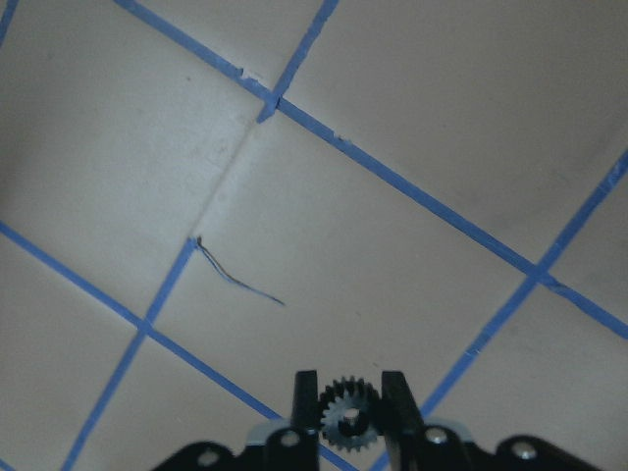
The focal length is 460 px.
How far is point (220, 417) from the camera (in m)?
0.434
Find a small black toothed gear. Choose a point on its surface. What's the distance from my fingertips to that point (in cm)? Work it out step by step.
Where the fingertips would meet: at (349, 399), depth ≈ 16.0 cm
Small black toothed gear: at (347, 402), depth ≈ 14.0 cm
Forward = object depth - fingertip depth = 14.0 - 16.0 = -2.0 cm
Right of the fingertips ≈ -0.2 cm
Down from the fingertips ≈ -0.6 cm
Straight-line distance = √(forward² + right² + down²) = √((-2.0)² + (-0.2)² + (-0.6)²) = 2.1 cm
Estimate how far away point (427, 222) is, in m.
0.364
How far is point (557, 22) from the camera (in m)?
0.320
